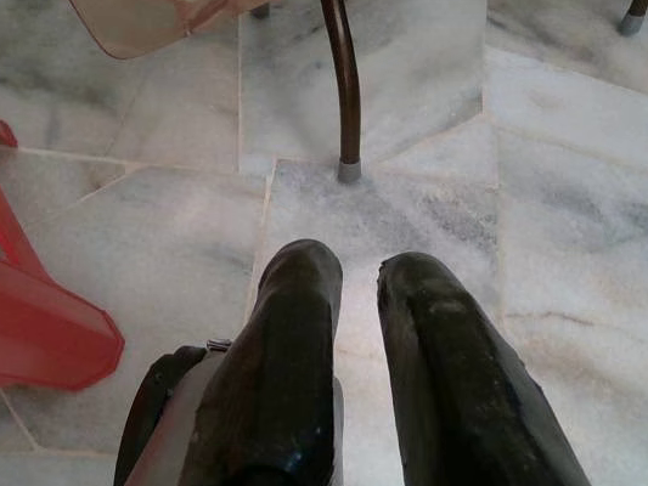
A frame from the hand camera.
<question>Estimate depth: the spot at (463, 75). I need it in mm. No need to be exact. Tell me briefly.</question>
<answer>Depth: 671 millimeters.</answer>
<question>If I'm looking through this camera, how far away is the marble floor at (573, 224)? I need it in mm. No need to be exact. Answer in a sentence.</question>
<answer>It's about 603 millimeters away.</answer>
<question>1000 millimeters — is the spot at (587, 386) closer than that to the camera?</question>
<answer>Yes.</answer>
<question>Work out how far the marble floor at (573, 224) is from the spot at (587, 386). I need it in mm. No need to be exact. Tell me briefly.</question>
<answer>Best guess: 196 millimeters.</answer>
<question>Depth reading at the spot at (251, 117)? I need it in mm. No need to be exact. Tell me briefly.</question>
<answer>624 millimeters.</answer>
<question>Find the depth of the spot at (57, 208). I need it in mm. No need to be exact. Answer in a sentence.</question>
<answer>That's 567 millimeters.</answer>
